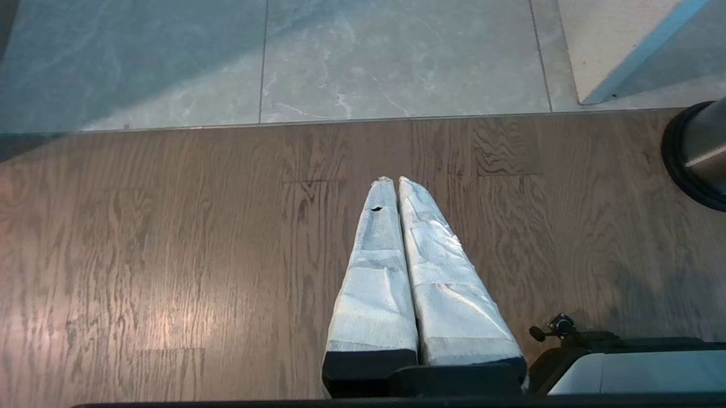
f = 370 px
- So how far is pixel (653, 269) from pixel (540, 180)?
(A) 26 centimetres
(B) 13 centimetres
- (A) 26 centimetres
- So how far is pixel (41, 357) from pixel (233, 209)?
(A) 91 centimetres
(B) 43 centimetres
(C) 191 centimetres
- (B) 43 centimetres
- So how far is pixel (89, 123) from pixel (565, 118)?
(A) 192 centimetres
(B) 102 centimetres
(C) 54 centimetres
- (B) 102 centimetres
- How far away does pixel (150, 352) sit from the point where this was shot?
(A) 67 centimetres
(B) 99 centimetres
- (A) 67 centimetres
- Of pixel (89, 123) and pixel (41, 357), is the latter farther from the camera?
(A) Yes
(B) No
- (B) No
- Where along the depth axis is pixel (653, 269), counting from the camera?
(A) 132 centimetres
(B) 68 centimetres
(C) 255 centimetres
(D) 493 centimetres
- (B) 68 centimetres
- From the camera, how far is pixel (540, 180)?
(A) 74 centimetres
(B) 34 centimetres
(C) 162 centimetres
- (A) 74 centimetres
